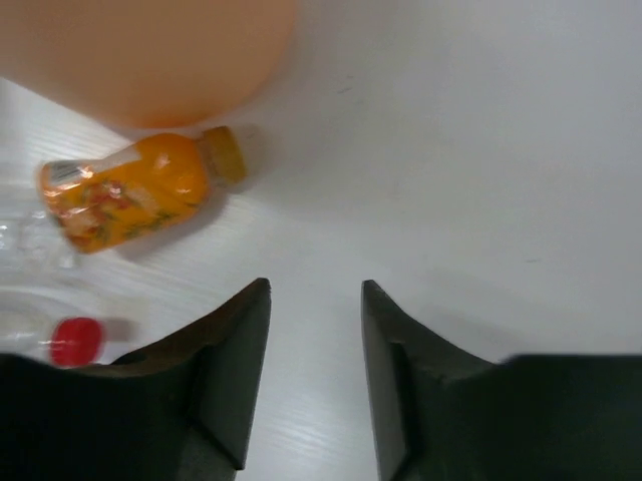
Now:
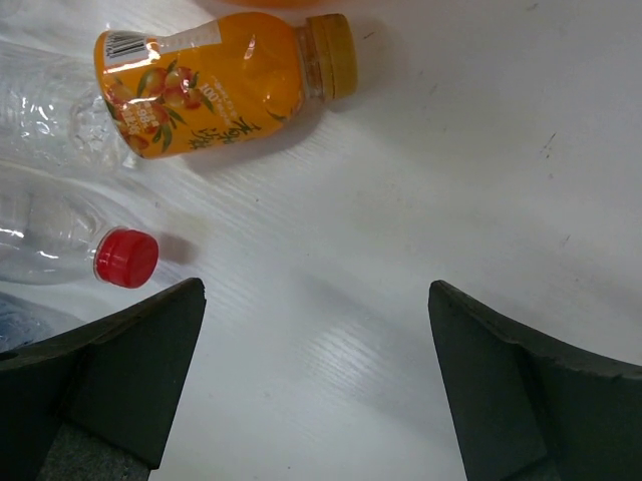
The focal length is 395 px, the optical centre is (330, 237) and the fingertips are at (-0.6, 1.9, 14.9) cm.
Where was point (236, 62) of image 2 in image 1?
[153, 171]
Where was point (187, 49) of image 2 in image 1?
[115, 167]
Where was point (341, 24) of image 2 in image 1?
[227, 133]
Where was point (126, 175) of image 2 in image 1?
[66, 275]
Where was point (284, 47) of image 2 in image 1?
[188, 155]
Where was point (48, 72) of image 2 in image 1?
out of view
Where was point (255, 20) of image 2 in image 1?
[163, 139]
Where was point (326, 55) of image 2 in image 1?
[220, 155]
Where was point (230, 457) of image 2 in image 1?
out of view
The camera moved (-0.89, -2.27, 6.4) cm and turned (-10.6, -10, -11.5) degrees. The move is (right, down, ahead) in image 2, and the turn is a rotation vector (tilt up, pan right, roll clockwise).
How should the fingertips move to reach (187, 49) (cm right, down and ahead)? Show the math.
Same point in image 1: (115, 167)
Lens distortion: small
Without the rotation = (115, 167) rotated by (10.6, 10, 11.5) degrees = (212, 62)
Parallax in x = 212 − 187 = 25 px
Pixels from centre = 212 − 330 = -118 px
Depth = (focal length × move right − pixels from centre × move ahead) ÷ parallax = (395 × (-0.89) − (-118) × 6.4) ÷ 25 = (-351.55 − (-755.2)) ÷ 25 = 403.65 ÷ 25 = 16.1 cm
Right of the camera ≈ -5.9 cm
Down from the camera ≈ -7.8 cm
From the fingertips = (right, down, depth) − fingertips = (-5.9, -7.8, 16.1) − (-0.6, 1.9, 14.9) = (-5.3, -9.7, 1.2) cm
Between the fingers? no
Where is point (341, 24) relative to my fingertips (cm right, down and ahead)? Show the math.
Same point in image 1: (227, 133)
Lens distortion: small
Without the rotation = (227, 133) rotated by (10.6, 10, 11.5) degrees = (324, 41)
Parallax in x = 324 − 341 = -17 px
Pixels from centre = 324 − 330 = -6 px
Depth = (focal length × move right − pixels from centre × move ahead) ÷ parallax = (395 × (-0.89) − (-6) × 6.4) ÷ (-17) = (-351.55 − (-38.4)) ÷ (-17) = -313.15 ÷ (-17) = 18.4 cm
Right of the camera = (x − centre x) × depth ÷ focal length = (341 − 330) × 18.4 ÷ 395 = 0.5 cm
Down from the camera = (y − centre y) × depth ÷ focal length = (24 − 237) × 18.4 ÷ 395 = -9.9 cm
From the fingertips = (right, down, depth) − fingertips = (0.5, -9.9, 18.4) − (-0.6, 1.9, 14.9) = (1.1, -11.8, 3.5) cm
Between the fingers? no
